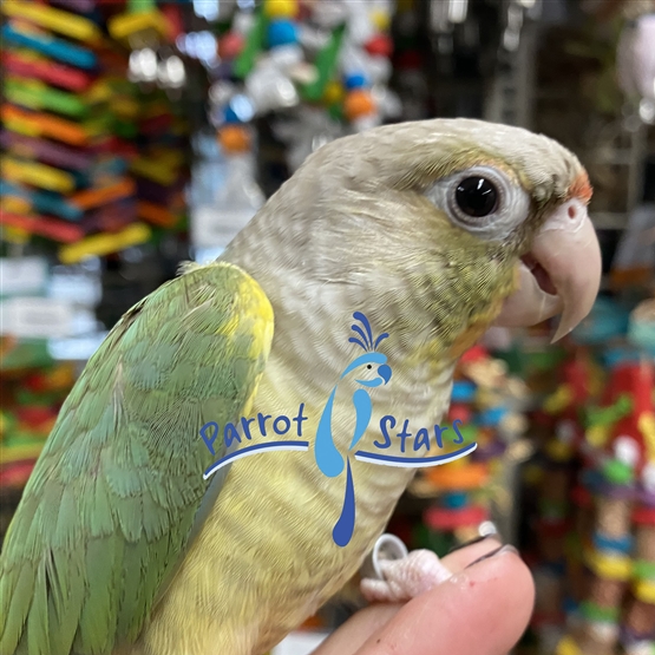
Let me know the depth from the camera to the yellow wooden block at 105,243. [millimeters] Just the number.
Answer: 511
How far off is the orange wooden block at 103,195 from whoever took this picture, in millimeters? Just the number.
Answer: 519
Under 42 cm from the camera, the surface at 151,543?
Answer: Yes.
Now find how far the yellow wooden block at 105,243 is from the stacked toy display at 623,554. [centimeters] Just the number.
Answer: 40
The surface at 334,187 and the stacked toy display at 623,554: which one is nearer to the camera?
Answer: surface at 334,187
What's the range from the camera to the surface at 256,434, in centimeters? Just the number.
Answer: 31
